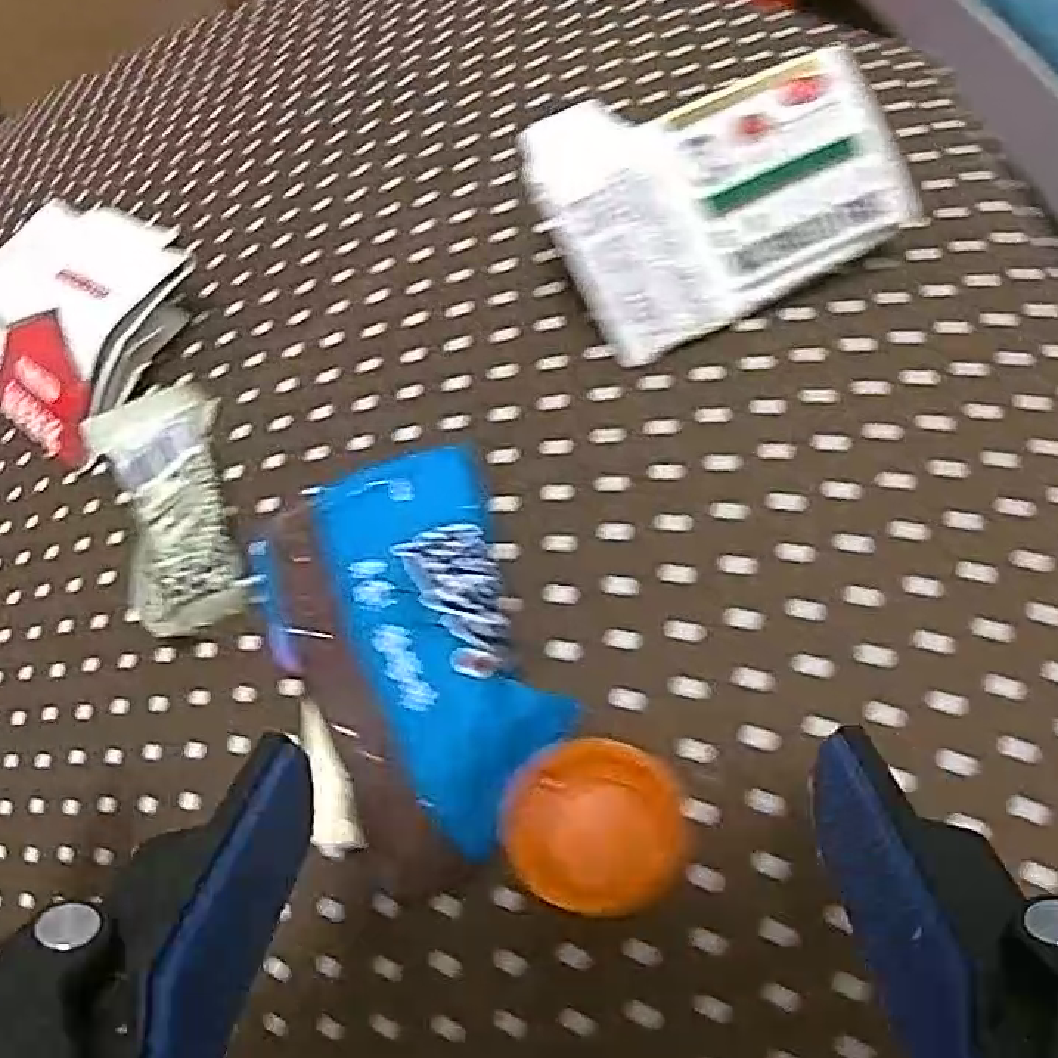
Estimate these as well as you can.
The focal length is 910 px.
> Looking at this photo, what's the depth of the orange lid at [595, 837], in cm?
about 14.6 centimetres
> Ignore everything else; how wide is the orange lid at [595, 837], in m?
about 0.031 metres
